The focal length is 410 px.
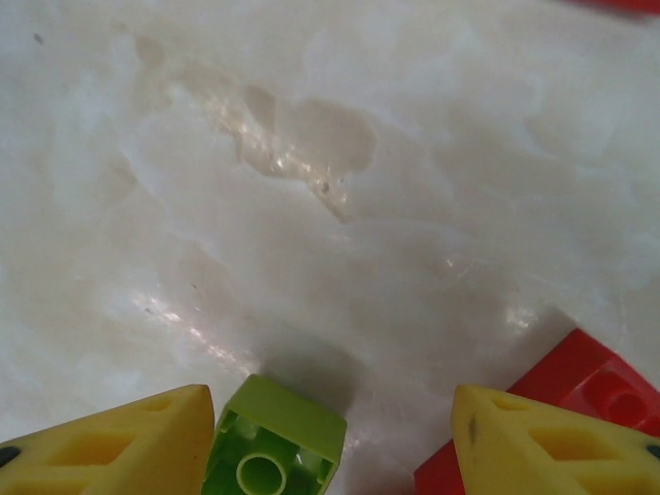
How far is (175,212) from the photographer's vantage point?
0.398ft

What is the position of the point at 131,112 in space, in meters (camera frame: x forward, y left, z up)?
(0.120, 0.059, 0.041)

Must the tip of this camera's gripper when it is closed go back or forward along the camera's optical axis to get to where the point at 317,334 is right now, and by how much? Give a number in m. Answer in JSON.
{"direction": "forward", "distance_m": 0.026}

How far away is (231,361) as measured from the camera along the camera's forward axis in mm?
124

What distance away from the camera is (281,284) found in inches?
4.69

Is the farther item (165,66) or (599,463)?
(165,66)

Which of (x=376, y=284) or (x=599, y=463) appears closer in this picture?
(x=599, y=463)

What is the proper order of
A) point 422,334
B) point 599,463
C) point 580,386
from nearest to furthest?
point 599,463 → point 580,386 → point 422,334

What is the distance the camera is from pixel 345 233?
0.115 m

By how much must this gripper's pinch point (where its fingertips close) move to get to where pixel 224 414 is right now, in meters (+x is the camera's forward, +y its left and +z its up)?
(0.010, 0.028, -0.006)

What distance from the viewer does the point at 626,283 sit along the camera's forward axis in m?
0.105

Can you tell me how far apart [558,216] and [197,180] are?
10.1 cm

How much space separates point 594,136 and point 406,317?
6.7 centimetres

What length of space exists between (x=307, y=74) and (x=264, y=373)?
88 millimetres

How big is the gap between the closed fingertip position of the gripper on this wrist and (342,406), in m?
0.030

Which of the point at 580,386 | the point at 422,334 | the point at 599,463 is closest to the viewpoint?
the point at 599,463

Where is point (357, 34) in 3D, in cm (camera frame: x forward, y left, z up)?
(10.8, -0.7, 5.8)

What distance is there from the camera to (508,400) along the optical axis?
8.1 cm

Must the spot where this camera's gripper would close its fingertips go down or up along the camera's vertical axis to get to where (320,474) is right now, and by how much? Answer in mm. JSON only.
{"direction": "down", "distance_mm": 23}

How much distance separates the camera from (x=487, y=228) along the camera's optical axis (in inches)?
4.29

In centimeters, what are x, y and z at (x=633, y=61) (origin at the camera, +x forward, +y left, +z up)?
(9.9, -7.5, 4.7)

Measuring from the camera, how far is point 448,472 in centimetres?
10.9

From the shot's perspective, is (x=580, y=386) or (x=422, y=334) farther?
(x=422, y=334)

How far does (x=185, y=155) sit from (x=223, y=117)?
16 mm

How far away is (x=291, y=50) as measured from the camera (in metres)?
0.111

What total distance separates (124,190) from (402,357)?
0.097 metres

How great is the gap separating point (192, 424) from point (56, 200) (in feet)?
0.295
